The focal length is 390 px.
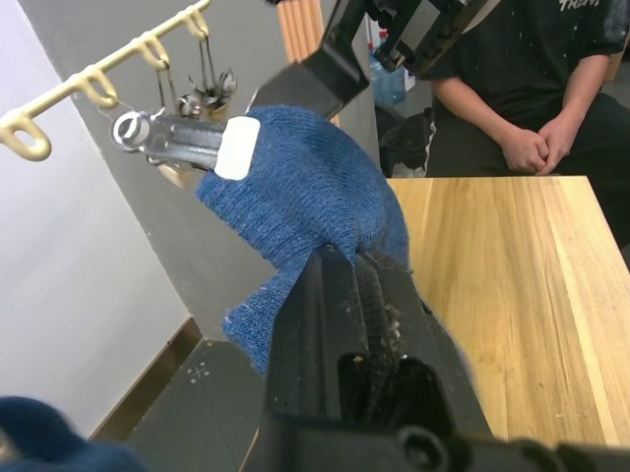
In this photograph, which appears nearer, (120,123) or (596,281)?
(120,123)

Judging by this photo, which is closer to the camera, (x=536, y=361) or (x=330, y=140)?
(x=330, y=140)

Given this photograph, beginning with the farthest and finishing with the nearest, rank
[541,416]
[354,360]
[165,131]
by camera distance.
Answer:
[541,416] → [165,131] → [354,360]

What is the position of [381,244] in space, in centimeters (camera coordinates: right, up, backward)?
(1.9, -0.3, -11.3)

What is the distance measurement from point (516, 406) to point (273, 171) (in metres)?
0.29

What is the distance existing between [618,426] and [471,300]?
0.494ft

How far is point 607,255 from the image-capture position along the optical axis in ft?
1.23

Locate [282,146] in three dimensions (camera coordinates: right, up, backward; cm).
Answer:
(-1.0, 2.6, -11.2)

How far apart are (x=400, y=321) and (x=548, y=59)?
3.461 ft

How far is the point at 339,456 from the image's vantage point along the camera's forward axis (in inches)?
1.86

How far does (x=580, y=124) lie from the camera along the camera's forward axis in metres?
0.86

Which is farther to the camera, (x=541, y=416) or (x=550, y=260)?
(x=550, y=260)

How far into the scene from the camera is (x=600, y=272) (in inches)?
14.23

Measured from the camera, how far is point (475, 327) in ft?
1.18

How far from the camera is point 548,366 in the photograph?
0.31 metres

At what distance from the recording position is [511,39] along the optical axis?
877 millimetres

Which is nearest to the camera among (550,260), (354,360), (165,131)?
(354,360)

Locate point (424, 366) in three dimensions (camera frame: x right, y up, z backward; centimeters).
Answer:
(1.8, -2.1, -6.2)

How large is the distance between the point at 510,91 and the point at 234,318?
39.19 inches

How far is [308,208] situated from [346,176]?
0.02 meters

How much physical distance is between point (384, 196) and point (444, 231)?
1.237ft

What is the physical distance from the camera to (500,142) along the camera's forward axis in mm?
881

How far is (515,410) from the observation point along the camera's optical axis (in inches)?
11.40
